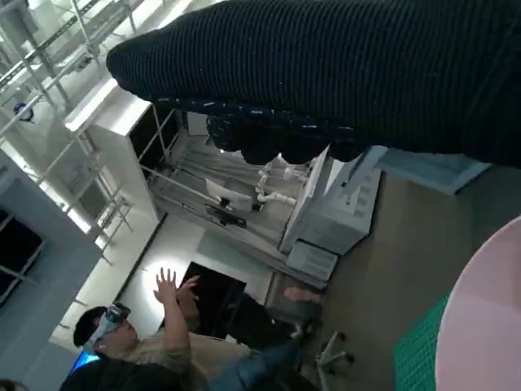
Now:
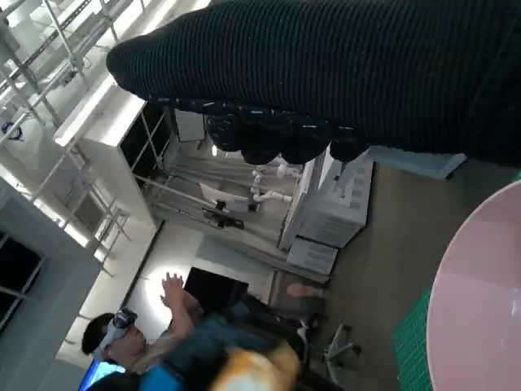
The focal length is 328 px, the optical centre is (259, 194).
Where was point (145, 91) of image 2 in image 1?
on the gripper
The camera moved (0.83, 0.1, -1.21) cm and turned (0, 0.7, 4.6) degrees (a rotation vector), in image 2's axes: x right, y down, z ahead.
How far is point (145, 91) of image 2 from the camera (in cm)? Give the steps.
In image 1: it moves with the camera, so can't triangulate
Depth ≈ 10.5 cm
